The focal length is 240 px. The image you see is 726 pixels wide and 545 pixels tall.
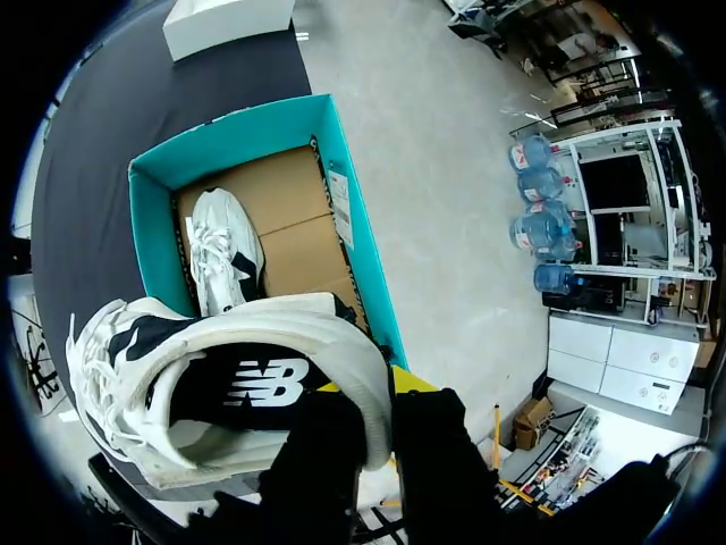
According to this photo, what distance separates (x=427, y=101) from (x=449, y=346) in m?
1.744

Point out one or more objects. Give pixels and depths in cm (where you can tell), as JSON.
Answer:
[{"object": "shoe", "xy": [228, 387]}, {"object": "shoebox", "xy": [228, 136], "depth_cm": 23.0}]

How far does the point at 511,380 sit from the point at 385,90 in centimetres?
262.1

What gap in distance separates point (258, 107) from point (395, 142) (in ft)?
4.084

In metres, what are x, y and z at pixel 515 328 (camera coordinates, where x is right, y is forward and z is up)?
(1.189, 1.821, -0.432)

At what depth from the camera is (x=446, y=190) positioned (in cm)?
141.9

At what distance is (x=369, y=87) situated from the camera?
1.162 meters

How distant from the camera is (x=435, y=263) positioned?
141.3cm

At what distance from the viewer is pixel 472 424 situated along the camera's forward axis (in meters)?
1.735

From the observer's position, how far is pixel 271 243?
0.365 meters

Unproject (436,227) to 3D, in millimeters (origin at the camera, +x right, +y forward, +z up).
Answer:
(342, 1401, 316)

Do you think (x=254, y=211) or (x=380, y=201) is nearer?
(x=254, y=211)

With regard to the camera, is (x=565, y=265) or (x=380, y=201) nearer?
(x=380, y=201)

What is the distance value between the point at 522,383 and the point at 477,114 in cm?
260.6

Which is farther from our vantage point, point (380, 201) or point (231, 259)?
point (380, 201)

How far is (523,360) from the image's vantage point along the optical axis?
1940mm

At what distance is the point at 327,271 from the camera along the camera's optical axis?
40.6 centimetres

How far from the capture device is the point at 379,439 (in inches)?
3.01
